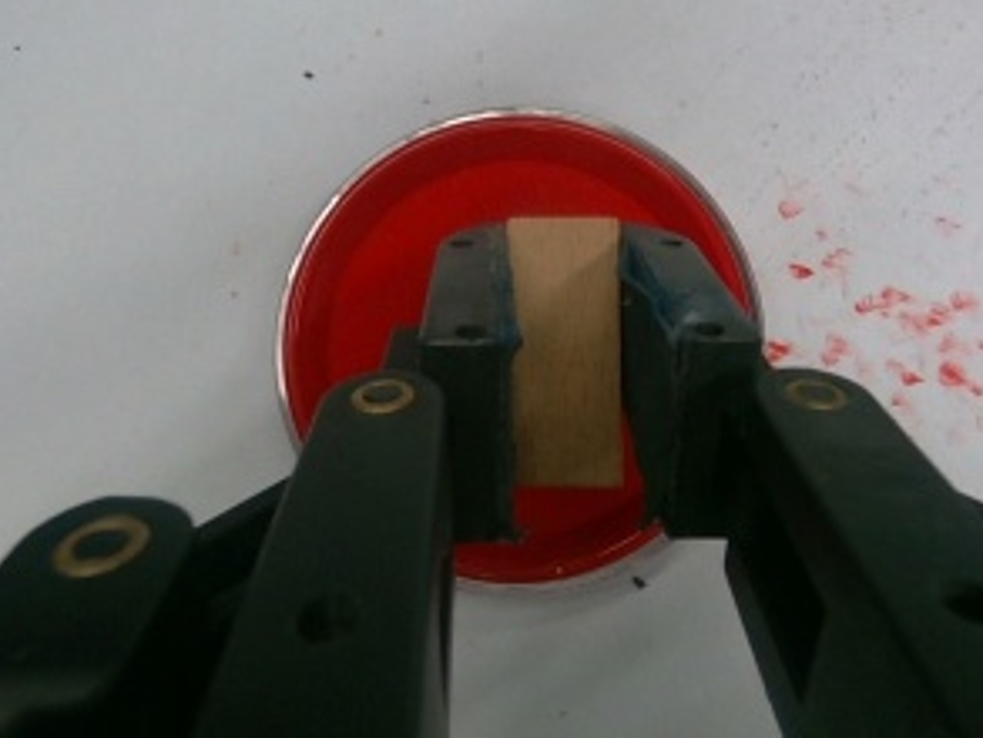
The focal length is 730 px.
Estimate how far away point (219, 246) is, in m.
0.139
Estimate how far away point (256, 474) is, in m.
0.133
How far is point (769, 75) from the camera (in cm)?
13.5
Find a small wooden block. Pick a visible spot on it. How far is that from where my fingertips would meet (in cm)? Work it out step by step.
Where the fingertips would meet: at (555, 304), depth ~ 10.8 cm
Small wooden block: at (561, 246), depth ~ 10.4 cm
Forward = object depth - fingertip depth = 10.4 - 10.8 = -0.4 cm
Right of the fingertips ~ 0.1 cm
Down from the fingertips ~ -0.8 cm
Total distance = sqrt(forward**2 + right**2 + down**2) = sqrt((-0.4)**2 + 0.1**2 + (-0.8)**2) = 0.9 cm
